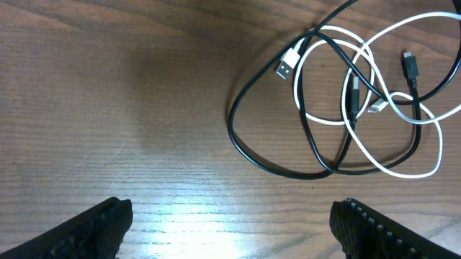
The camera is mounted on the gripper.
Camera frame vertical offset sign from the gripper axis for the small plug near <290, 58> ... up
required lateral move for the small plug near <290, 58> ... right
axial distance tip to the small plug near <290, 58> (meters) ... 0.15
